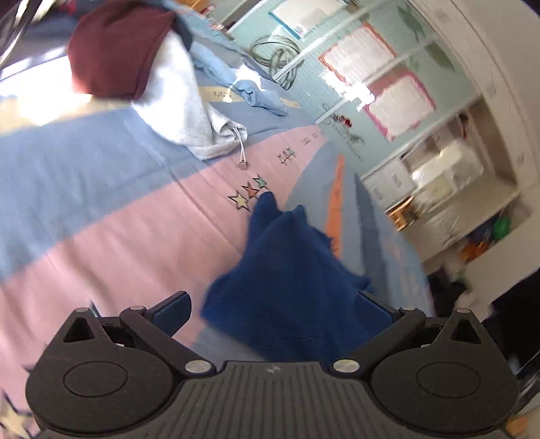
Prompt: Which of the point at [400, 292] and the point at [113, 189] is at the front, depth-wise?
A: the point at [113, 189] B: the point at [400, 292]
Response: A

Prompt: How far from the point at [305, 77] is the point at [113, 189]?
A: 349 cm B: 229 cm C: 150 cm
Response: B

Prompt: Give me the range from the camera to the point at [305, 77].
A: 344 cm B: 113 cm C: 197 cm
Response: C

